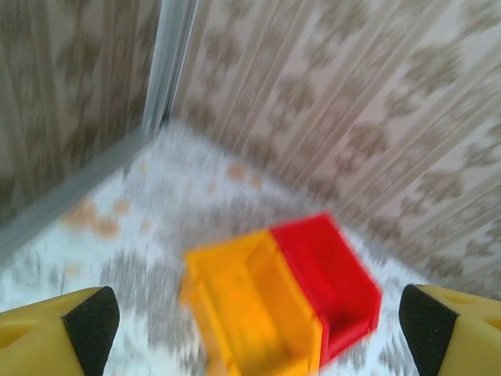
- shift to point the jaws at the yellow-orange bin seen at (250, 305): Left by 0.6cm, down by 25.3cm
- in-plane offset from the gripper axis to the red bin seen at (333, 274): Right by 12.2cm, down by 25.6cm
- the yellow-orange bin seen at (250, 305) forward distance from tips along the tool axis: 23.4cm
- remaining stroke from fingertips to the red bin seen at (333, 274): 29.9cm
